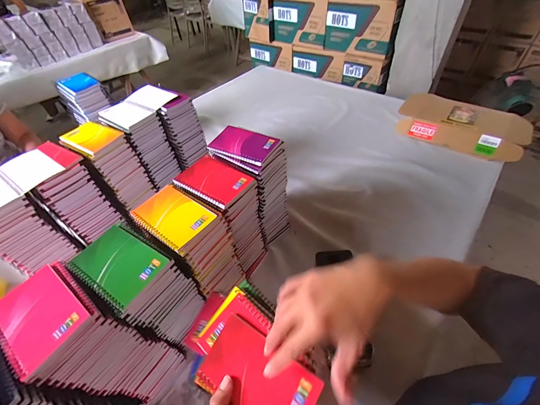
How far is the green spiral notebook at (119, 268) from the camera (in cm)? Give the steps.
Endpoints: (94, 241), (145, 288)
Physical size ≈ 10.1 cm
Size in pixels = √((145 - 94)² + (288 - 241)²) = 69 px
Focal length ≈ 250 px
Depth = focal length · physical size / size in pixels = 250 · 10.1 / 69 = 36.6 cm
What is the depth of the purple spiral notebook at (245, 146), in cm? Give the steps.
Endpoints: (208, 147), (282, 141)
Physical size ≈ 15.4 cm
Size in pixels = √((282 - 208)² + (147 - 141)²) = 74 px
Depth = focal length · physical size / size in pixels = 250 · 15.4 / 74 = 52.0 cm
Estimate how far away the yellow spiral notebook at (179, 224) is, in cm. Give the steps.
Endpoints: (136, 207), (191, 249)
Physical size ≈ 11.4 cm
Size in pixels = √((191 - 136)² + (249 - 207)²) = 69 px
Depth = focal length · physical size / size in pixels = 250 · 11.4 / 69 = 41.3 cm
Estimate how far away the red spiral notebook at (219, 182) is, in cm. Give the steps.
Endpoints: (173, 179), (255, 183)
Physical size ≈ 15.4 cm
Size in pixels = √((255 - 173)² + (183 - 179)²) = 82 px
Depth = focal length · physical size / size in pixels = 250 · 15.4 / 82 = 47.0 cm
